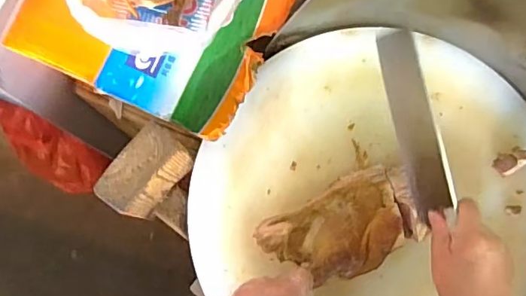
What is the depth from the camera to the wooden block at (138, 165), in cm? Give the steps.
Opposite edges: (179, 133), (113, 210)
Physical span parallel to the image plane: about 12.1 cm
Apparent span = sqrt((179 - 113)^2 + (210 - 133)^2) = 101 px
Focal length: about 500 px
Distance = focal length * physical span / apparent span = 500 * 12.1 / 101 = 59.9 cm
